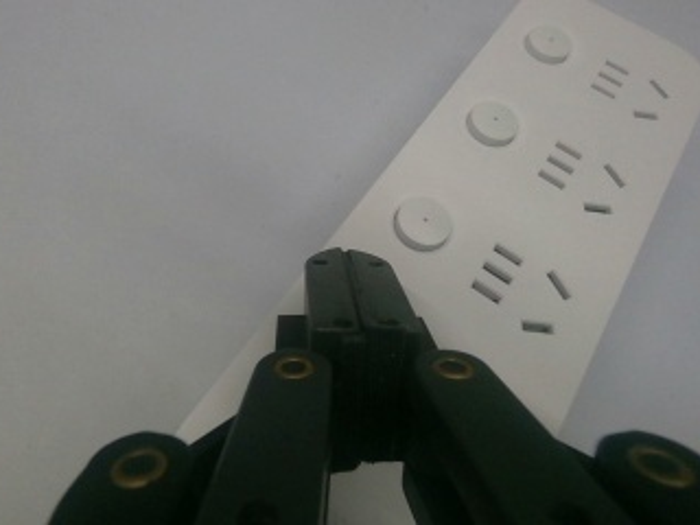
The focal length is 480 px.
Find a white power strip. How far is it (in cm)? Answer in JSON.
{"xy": [504, 213], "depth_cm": 13.3}
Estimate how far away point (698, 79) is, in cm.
16.0
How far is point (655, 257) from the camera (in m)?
0.167
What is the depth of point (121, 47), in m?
0.187
